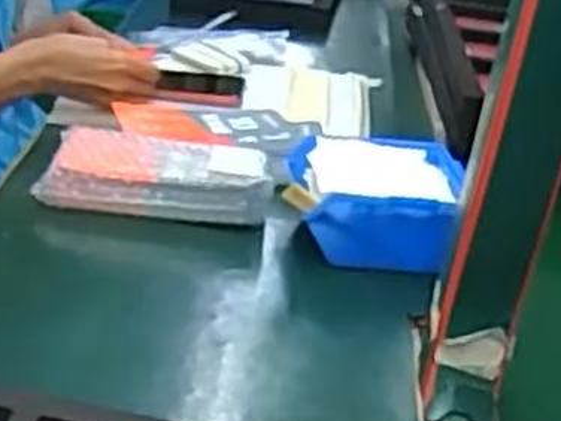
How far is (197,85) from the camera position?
1.154m

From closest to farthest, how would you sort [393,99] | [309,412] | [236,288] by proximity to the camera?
[309,412] → [236,288] → [393,99]

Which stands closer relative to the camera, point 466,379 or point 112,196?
point 466,379

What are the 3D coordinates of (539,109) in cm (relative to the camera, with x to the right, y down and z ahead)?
(14.5, -5.6, 62.9)

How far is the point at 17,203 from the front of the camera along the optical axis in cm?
86.7

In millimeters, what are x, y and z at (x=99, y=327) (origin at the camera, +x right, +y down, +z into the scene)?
(-127, 82, 730)

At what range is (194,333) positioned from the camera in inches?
28.14

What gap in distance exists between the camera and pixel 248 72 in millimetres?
1198

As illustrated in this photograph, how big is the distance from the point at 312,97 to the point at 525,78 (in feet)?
2.021

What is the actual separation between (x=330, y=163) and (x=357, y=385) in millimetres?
270

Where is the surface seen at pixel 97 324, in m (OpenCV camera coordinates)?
(-0.128, 0.080, 0.732)

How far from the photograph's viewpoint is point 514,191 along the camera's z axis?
2.111ft

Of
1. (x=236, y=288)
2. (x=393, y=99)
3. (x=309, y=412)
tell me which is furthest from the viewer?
(x=393, y=99)

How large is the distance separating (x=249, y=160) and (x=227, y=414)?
324 millimetres

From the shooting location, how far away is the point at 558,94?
62.3cm

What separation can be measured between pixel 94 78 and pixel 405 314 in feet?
1.373

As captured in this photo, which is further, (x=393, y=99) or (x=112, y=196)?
(x=393, y=99)

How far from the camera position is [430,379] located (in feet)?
2.168

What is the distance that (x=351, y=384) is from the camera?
679 mm

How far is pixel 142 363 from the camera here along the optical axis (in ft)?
2.244

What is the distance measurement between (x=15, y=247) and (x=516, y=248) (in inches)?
15.01

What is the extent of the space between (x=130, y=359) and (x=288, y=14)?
0.855 meters

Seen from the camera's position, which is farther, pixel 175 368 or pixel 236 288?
pixel 236 288
